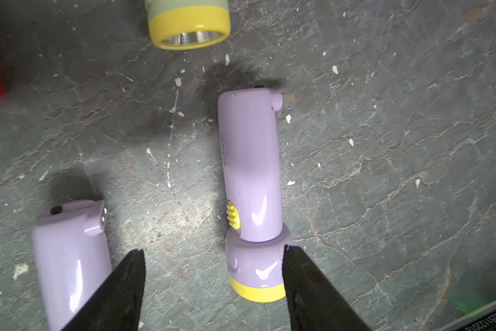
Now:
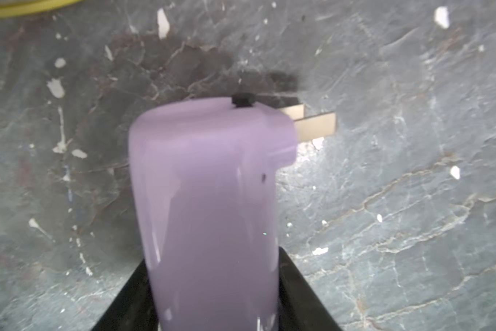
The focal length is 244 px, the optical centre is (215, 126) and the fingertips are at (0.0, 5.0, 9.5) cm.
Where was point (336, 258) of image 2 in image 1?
[299, 189]
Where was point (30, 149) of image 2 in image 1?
[159, 109]
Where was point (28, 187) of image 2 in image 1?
[152, 130]
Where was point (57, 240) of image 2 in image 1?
[157, 163]
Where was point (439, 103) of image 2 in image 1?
[339, 106]
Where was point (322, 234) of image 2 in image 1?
[291, 172]
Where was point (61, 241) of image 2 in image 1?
[160, 163]
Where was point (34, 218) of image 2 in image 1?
[150, 148]
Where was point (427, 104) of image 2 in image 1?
[334, 106]
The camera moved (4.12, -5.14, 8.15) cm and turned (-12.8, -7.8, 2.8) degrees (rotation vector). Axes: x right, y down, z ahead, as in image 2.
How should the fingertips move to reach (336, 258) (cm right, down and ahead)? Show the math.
In image 1: (299, 189)
Lens distortion: small
Without the rotation = (299, 189) rotated by (12.8, 7.8, -2.8) degrees = (337, 130)
Parallax in y = 130 - 258 = -128 px
Pixels from centre = 130 - 126 = 4 px
Depth = (focal length * move down - pixels from centre * move ahead) / parallax = (244 * (-5.14) - 4 * 8.15) / (-128) = (-1254.16 - 32.6) / (-128) = -1286.76 / (-128) = 10.1 cm
Right of the camera ≈ 5.0 cm
Down from the camera ≈ 5.2 cm
From the fingertips = (right, down, depth) - fingertips = (5.0, 5.2, 10.1) - (0.0, 5.0, 9.5) = (5.0, 0.2, 0.6) cm
If I closed now, would that point be between the fingertips? maybe
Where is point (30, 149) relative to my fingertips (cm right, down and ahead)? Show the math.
In image 1: (159, 109)
Lens distortion: small
Without the rotation = (159, 109) rotated by (12.8, 7.8, -2.8) degrees = (190, 55)
Parallax in x = 190 - 30 = 160 px
Pixels from centre = 190 - 215 = -25 px
Depth = (focal length * move right - pixels from centre * move ahead) / parallax = (244 * 4.12 - (-25) * 8.15) / 160 = (1005.28 - (-203.75)) / 160 = 1209.03 / 160 = 7.6 cm
Right of the camera = (x - centre x) * depth / focal length = (30 - 215) * 7.6 / 244 = -5.8 cm
Down from the camera = (y - centre y) * depth / focal length = (149 - 126) * 7.6 / 244 = 0.7 cm
From the fingertips = (right, down, depth) - fingertips = (-5.8, 0.7, 7.6) - (0.0, 5.0, 9.5) = (-5.8, -4.3, -1.9) cm
If I closed now, would that point be between the fingertips? no
